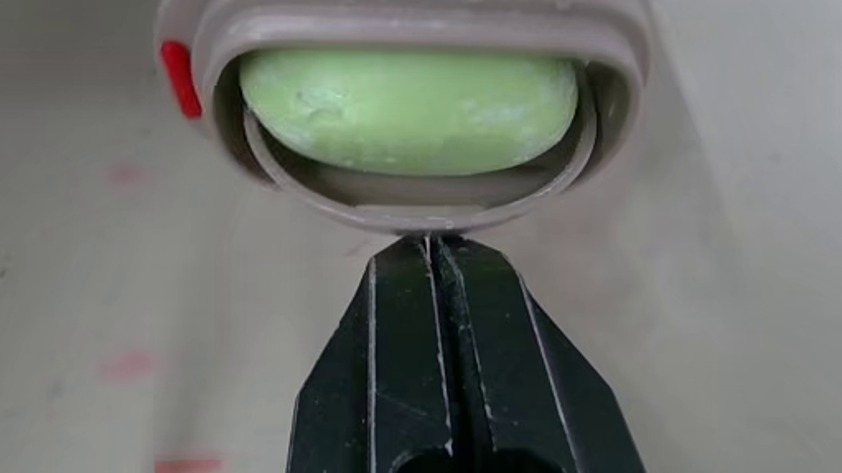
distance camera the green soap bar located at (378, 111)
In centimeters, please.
7.5 cm.

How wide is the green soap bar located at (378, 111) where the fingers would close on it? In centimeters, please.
About 1.5 cm across.

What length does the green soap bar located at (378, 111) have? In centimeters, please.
4.0 cm end to end.

